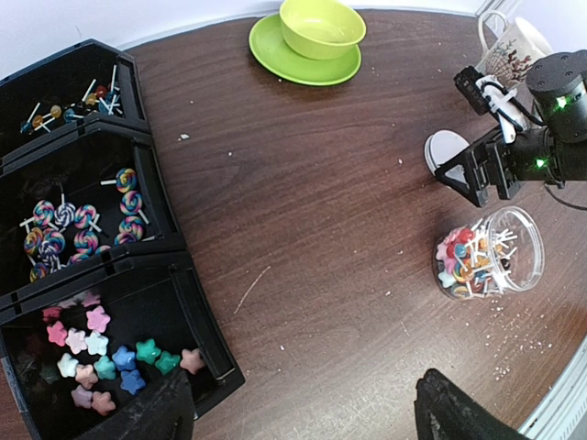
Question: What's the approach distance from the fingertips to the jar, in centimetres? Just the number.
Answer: 15.7

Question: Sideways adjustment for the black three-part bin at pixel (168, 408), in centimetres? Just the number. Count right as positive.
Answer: -4.1

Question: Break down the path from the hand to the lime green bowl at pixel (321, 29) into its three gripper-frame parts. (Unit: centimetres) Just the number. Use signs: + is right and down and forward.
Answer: (2.2, -18.9, 39.2)

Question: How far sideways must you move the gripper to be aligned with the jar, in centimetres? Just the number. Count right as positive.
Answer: 17.2

